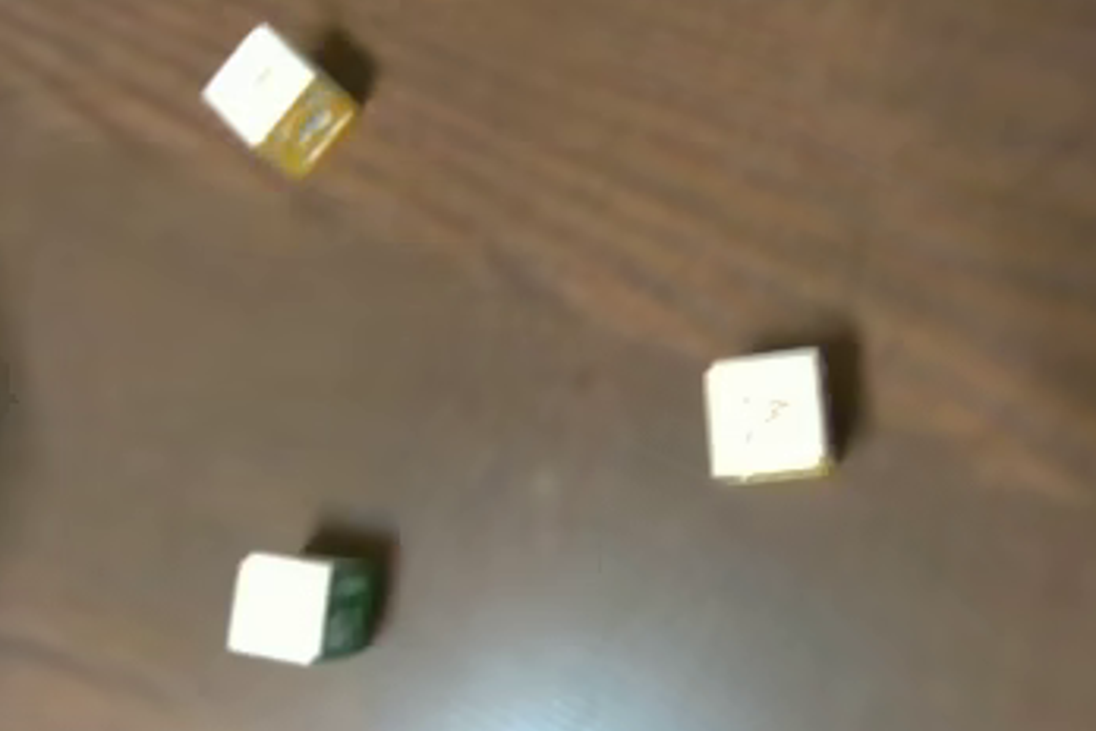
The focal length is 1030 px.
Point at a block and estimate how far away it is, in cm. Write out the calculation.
Location: (275, 99)
Endpoints: (247, 141), (310, 66)
Size in the image = sqrt((310 - 247)**2 + (141 - 66)**2) = 98 px
True size ~ 3.2 cm
Distance from the camera = focal length * true size / size in the image = 1030 * 3.2 / 98 = 33.6 cm
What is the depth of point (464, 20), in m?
0.347
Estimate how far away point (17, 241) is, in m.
0.396
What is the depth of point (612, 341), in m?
0.324
